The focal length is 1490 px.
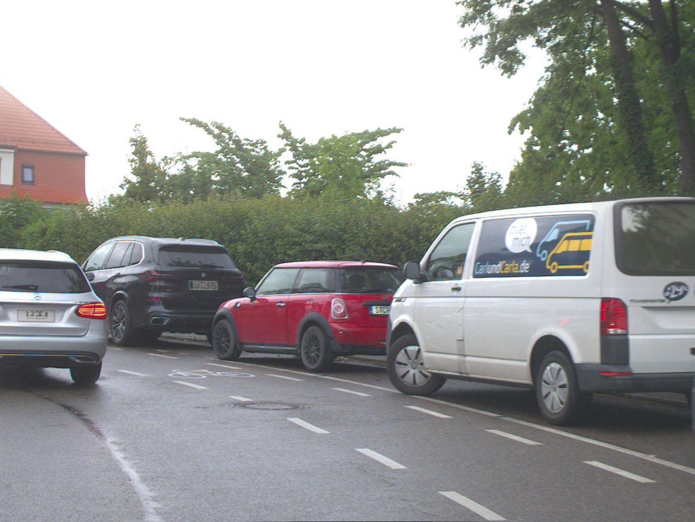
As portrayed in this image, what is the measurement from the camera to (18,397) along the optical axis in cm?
1528

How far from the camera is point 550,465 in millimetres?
11098

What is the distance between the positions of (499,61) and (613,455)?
12.6 meters

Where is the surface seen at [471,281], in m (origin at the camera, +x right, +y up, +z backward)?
(1.24, -0.21, -14.87)

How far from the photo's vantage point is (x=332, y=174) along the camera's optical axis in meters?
30.4

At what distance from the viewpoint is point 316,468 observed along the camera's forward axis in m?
10.7

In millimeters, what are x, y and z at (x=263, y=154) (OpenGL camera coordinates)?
(-2036, 2572, -36189)

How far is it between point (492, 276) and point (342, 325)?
14.8 feet

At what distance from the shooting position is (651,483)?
10.4 m

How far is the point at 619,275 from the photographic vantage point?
1250cm

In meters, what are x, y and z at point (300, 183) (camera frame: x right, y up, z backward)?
(-1.16, 1.92, -36.95)

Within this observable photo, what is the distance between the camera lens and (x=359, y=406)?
1522 cm

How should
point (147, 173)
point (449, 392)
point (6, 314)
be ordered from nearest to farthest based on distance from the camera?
point (6, 314), point (449, 392), point (147, 173)

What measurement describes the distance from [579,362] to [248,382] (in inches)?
245

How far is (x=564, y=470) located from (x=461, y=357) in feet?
13.2

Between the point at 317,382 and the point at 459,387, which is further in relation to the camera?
the point at 317,382

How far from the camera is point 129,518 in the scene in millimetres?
8649

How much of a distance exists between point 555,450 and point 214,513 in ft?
13.5

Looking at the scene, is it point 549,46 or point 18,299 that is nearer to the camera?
point 18,299

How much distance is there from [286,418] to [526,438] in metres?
2.36

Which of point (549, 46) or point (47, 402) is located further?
point (549, 46)

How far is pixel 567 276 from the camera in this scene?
1322 centimetres

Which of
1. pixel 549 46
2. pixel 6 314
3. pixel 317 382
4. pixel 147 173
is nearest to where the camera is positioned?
pixel 6 314
